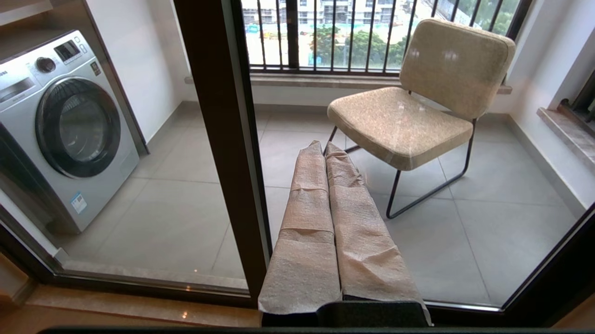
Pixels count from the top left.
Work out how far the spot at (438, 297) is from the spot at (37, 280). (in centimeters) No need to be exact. ~169cm
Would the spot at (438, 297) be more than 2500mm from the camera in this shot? No
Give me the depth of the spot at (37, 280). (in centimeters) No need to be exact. ~129cm
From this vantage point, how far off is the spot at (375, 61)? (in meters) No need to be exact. ~1.97m
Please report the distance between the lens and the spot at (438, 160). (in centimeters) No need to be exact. ~179cm
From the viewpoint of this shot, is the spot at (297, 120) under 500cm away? Yes
